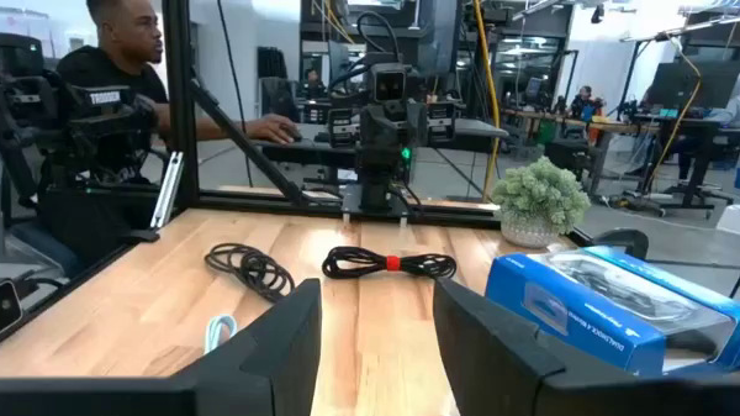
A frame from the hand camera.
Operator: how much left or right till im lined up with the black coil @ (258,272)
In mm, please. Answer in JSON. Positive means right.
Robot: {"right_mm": -123}
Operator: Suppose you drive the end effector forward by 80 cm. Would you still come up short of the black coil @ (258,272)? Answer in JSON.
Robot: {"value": false}
